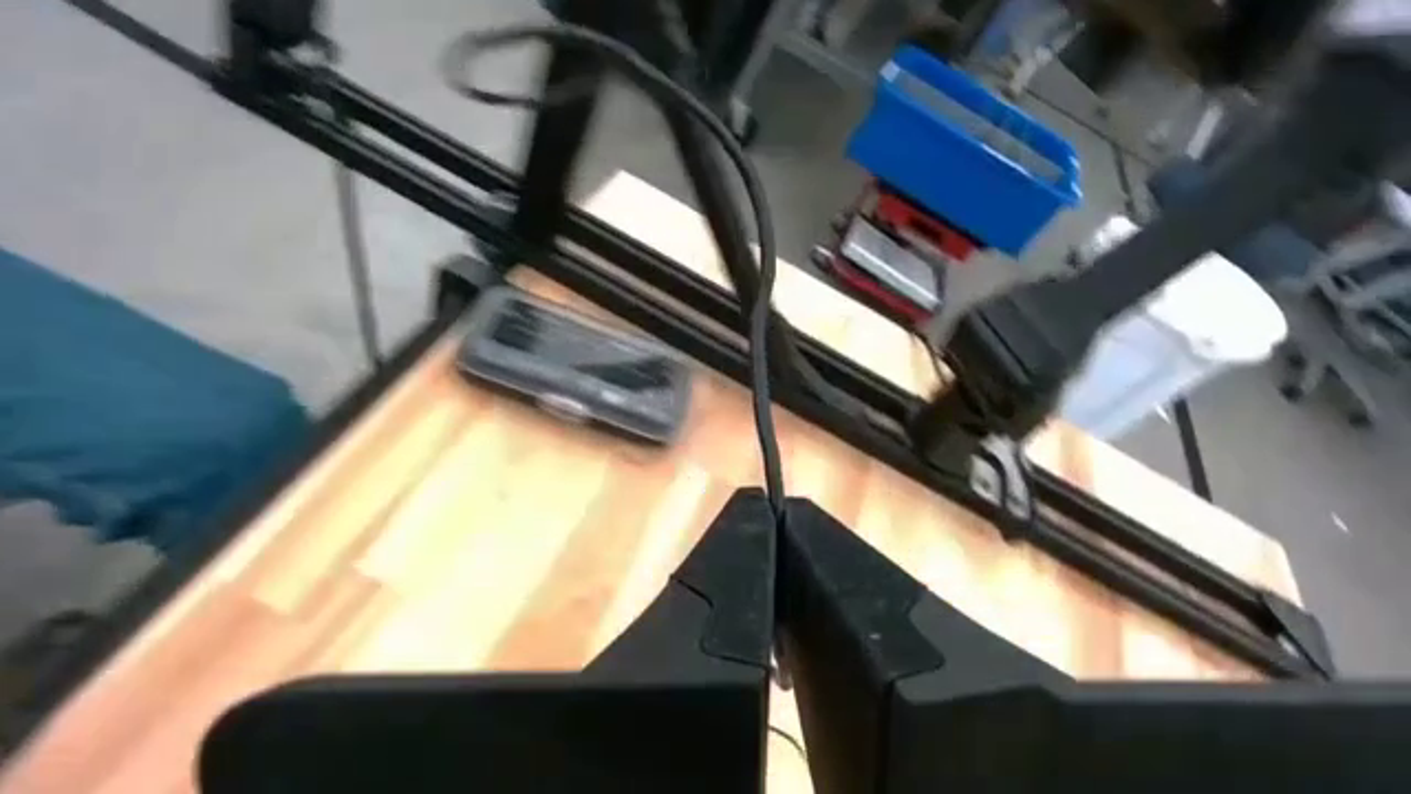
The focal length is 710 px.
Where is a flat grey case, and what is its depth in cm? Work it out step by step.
Position in the image: (567, 365)
Edges: (475, 329), (689, 405)
Size in the image = sqrt((689 - 475)**2 + (405 - 329)**2) = 227 px
True size ~ 15.1 cm
Depth = focal length * true size / size in the image = 710 * 15.1 / 227 = 47.2 cm
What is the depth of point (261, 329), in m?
1.30
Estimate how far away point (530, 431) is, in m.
0.46
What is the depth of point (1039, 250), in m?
2.75
